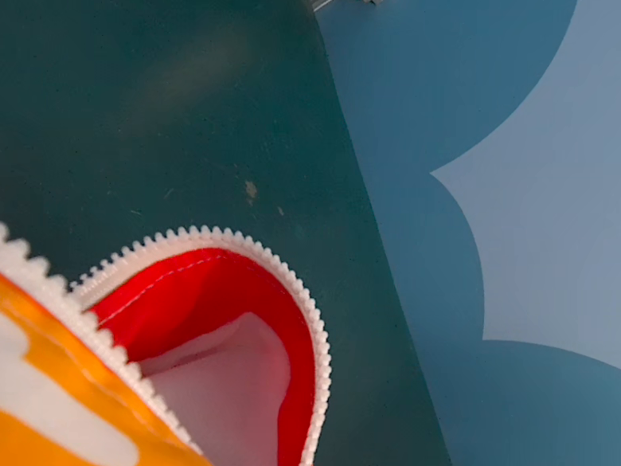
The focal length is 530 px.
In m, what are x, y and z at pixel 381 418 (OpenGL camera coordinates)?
(0.070, -0.173, -0.503)

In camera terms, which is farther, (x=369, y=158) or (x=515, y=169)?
(x=369, y=158)

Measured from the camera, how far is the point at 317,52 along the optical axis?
682mm

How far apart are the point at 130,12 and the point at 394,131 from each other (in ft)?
1.37

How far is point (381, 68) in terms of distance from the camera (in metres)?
0.74

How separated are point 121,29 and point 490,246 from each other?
47.9 centimetres

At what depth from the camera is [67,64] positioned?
30.7 centimetres

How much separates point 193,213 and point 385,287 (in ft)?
1.09

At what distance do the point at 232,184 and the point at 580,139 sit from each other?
1.420 feet

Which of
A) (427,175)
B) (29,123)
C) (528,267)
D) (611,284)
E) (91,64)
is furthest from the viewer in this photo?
(427,175)

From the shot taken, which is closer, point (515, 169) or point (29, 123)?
point (29, 123)

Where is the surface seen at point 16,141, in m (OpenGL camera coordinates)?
(-0.130, 0.034, -0.258)

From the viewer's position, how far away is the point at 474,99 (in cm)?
68.4

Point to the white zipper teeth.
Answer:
[324, 370]

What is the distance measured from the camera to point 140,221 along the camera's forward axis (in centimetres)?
30.8

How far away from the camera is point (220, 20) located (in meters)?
0.48

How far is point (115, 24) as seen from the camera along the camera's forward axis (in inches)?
14.02

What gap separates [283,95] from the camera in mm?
545
